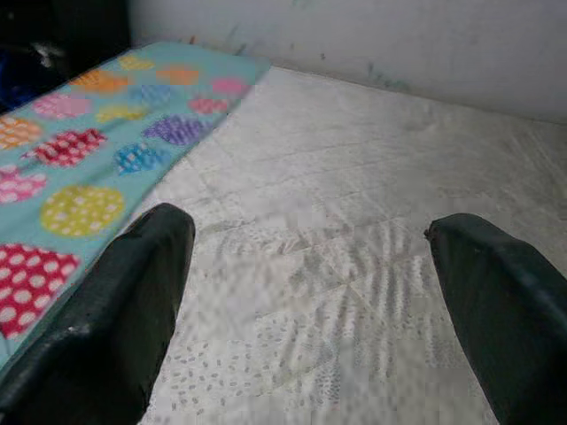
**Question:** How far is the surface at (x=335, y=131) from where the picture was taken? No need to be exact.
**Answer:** Approx. 1027 millimeters.

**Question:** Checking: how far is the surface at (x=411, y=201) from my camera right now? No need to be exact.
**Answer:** Approx. 802 millimeters.

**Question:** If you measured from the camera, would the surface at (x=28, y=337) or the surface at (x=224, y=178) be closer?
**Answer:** The surface at (x=28, y=337).

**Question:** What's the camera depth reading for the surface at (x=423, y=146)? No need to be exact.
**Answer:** Approx. 1026 millimeters.

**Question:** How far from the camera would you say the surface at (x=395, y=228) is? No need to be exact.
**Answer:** Approx. 718 millimeters.

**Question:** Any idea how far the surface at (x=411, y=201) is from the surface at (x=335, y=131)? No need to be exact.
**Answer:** Approx. 334 millimeters.

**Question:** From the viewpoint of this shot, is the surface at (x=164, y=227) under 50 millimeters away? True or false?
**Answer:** False.

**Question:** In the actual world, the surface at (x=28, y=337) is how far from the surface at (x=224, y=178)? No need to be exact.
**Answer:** Approx. 445 millimeters.

